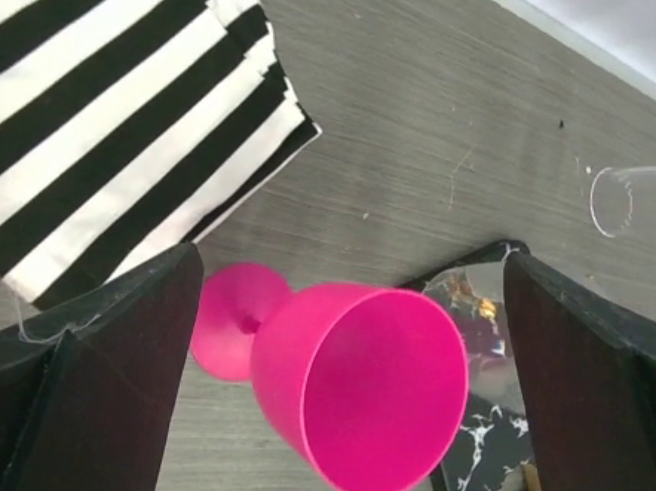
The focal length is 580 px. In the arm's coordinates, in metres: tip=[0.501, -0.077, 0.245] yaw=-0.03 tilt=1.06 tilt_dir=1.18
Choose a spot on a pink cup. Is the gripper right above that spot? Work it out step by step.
Pink cup: pixel (353, 367)
Spot straight below the gripper: (147, 243)
Gap right in the picture ~ 0.087 m
Gap up in the picture ~ -0.062 m
Picture right, in the arm's axes = (cos(yaw), sin(yaw)) = (cos(-0.03), sin(-0.03)) = (1.000, -0.030)
Picture up, in the arm's axes = (-sin(yaw), cos(yaw)) = (0.030, 1.000)
Move = gap right * picture right + gap up * picture up = 0.087 * (1.000, -0.030) + (-0.062) * (0.030, 1.000) = (0.085, -0.065) m
Goal = tip + move = (0.501, -0.077) + (0.085, -0.065) = (0.586, -0.142) m
Length of the move = sqrt(0.085**2 + (-0.065)**2) = 0.107 m
Lined up (within 0.02 m)? 0.107 >= 0.02, so no
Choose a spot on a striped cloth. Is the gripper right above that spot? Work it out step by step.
Striped cloth: pixel (89, 100)
Spot straight below the gripper: (147, 243)
Gap right in the picture ~ -0.034 m
Gap up in the picture ~ 0.078 m
Picture right, in the arm's axes = (cos(yaw), sin(yaw)) = (cos(-0.03), sin(-0.03)) = (1.000, -0.030)
Picture up, in the arm's axes = (-sin(yaw), cos(yaw)) = (0.030, 1.000)
Move = gap right * picture right + gap up * picture up = -0.034 * (1.000, -0.030) + 0.078 * (0.030, 1.000) = (-0.032, 0.079) m
Goal = tip + move = (0.501, -0.077) + (-0.032, 0.079) = (0.469, 0.002) m
Length of the move = sqrt((-0.032)**2 + 0.079**2) = 0.085 m
Lined up (within 0.02 m)? 0.085 >= 0.02, so no
